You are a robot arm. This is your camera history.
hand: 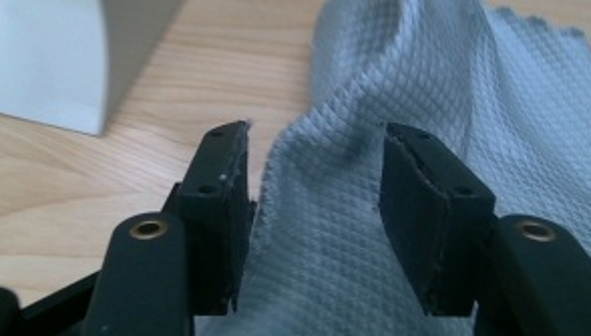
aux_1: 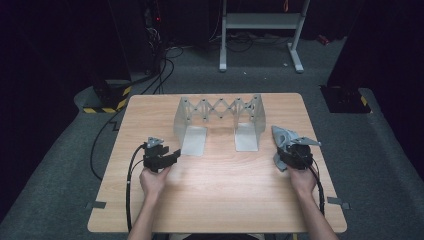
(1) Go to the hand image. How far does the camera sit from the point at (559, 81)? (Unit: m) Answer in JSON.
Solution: {"estimate_m": 0.150}
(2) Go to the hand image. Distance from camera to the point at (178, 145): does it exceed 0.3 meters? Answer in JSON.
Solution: {"estimate": false}
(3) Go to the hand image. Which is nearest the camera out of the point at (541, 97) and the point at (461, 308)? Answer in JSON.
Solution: {"estimate": "point at (461, 308)"}
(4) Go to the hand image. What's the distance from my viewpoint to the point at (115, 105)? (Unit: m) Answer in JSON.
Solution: {"estimate_m": 0.160}
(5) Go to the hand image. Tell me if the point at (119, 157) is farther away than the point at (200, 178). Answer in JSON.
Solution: {"estimate": true}
